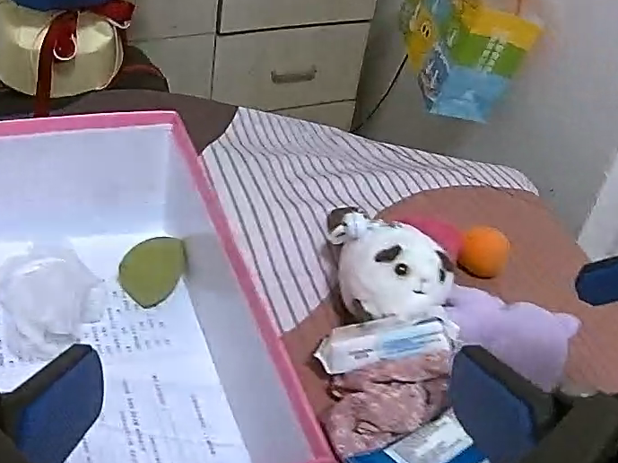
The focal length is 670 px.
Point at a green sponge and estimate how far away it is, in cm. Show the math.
Location: (152, 271)
Endpoints: (127, 295), (182, 240)
Size in pixels = √((182 - 127)² + (295 - 240)²) = 78 px
Actual size ≈ 5.4 cm
Distance from the camera = focal length · actual size / size in pixels = 670 · 5.4 / 78 = 46.4 cm
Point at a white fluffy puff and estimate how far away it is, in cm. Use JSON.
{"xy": [46, 294], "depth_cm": 39.2}
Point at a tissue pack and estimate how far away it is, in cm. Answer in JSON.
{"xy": [384, 341], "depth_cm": 40.1}
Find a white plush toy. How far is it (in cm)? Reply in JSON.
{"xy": [393, 268], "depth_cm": 43.6}
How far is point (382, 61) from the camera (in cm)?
137.6
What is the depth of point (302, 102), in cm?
139.4
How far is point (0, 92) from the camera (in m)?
0.915
